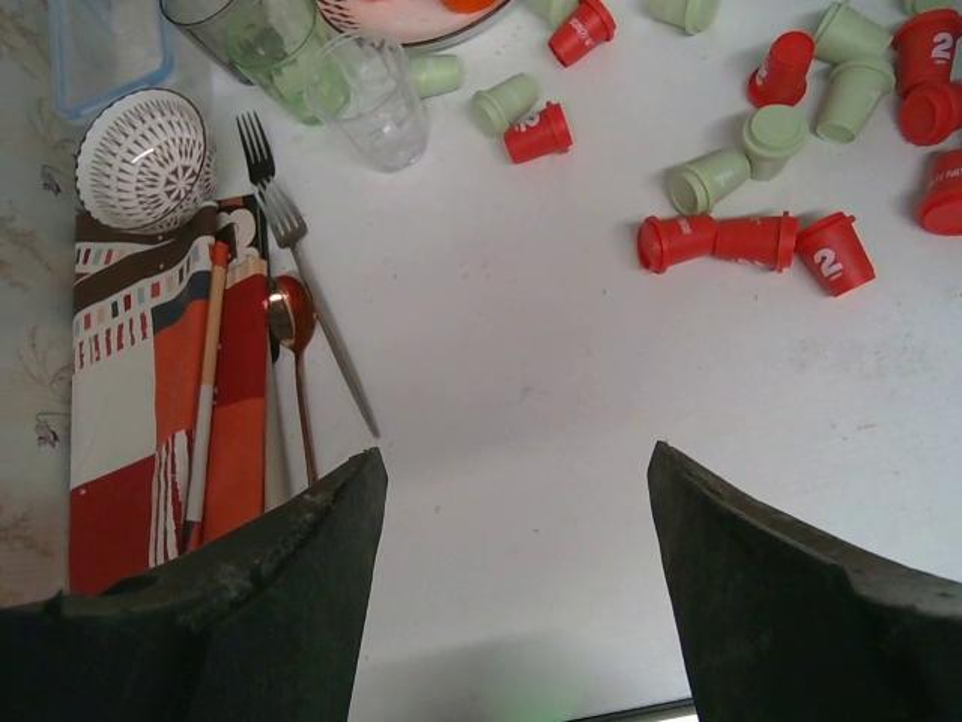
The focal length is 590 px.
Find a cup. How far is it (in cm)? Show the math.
Position in the image: (863, 81)
Opposite edges: (830, 82), (870, 112)
Span in the image = sqrt((870 - 830)**2 + (112 - 82)**2) = 50 px
True span ~ 3.2 cm
Depth = focal length * true span / span in the image = 590 * 3.2 / 50 = 37.8 cm
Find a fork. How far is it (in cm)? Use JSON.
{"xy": [289, 226], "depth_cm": 45.7}
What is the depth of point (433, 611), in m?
0.366
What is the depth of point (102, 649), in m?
0.048
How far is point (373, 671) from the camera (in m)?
0.366
